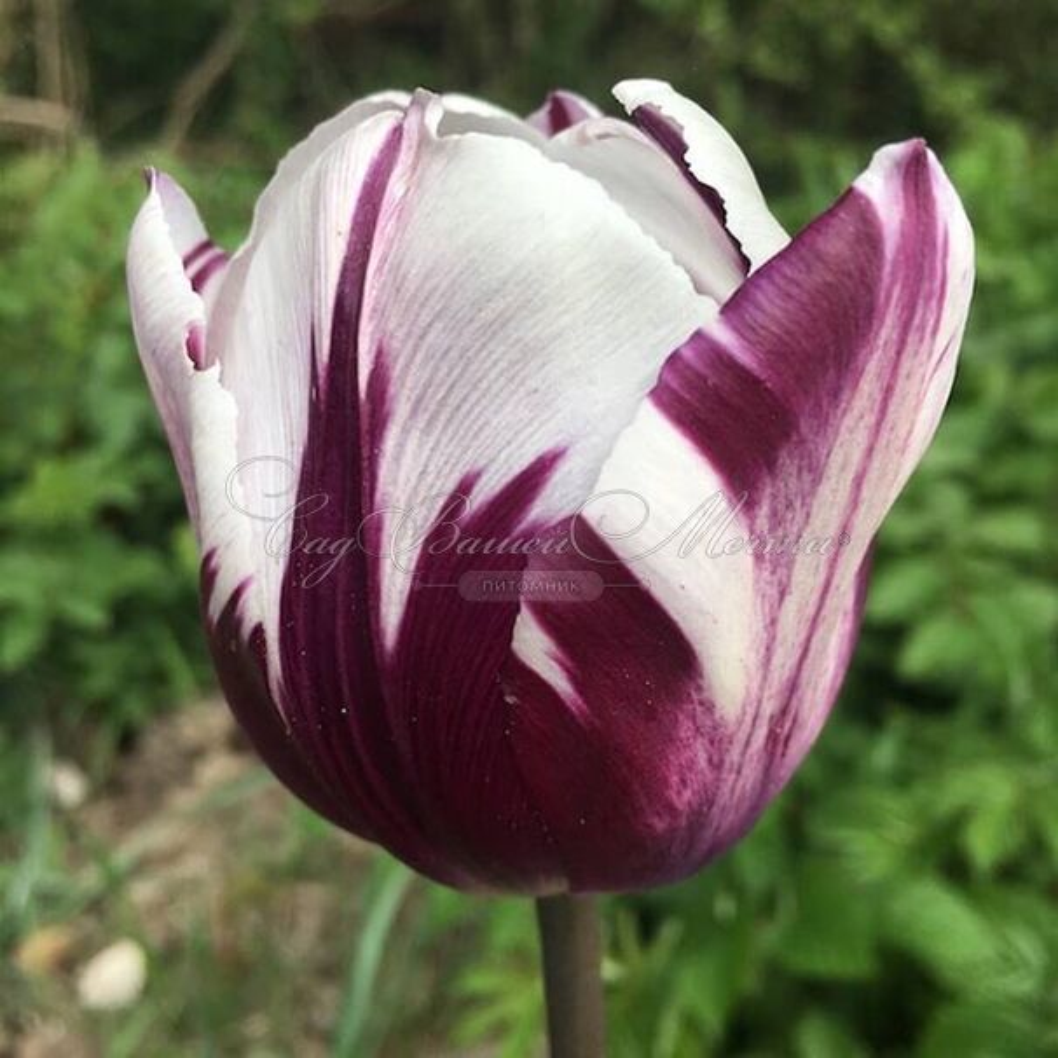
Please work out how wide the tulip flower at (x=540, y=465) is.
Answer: 2.5 inches
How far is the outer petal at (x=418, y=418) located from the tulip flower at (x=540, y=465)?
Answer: 0.4 inches
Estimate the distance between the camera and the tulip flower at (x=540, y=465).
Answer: 7.2 inches
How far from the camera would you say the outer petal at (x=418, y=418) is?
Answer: 7.3 inches
